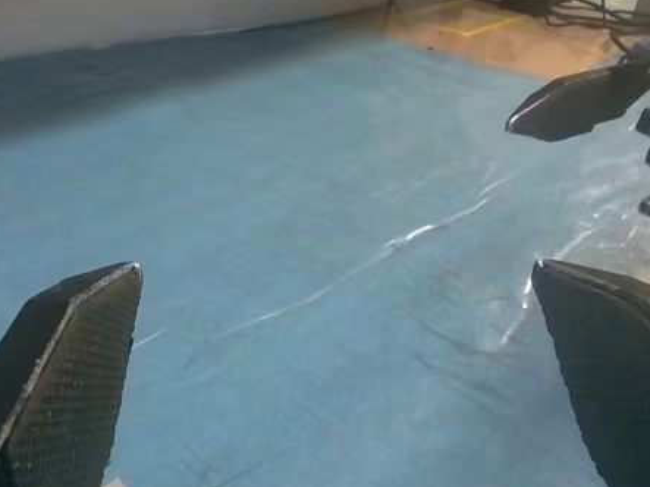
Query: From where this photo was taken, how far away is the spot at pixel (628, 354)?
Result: Maybe 8.0 centimetres.
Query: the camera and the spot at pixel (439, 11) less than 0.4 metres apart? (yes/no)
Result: No
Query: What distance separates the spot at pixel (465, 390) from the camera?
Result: It's roughly 23.1 centimetres from the lens.
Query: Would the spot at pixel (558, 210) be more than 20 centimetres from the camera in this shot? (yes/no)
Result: Yes
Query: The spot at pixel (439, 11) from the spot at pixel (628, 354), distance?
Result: approx 89.6 centimetres
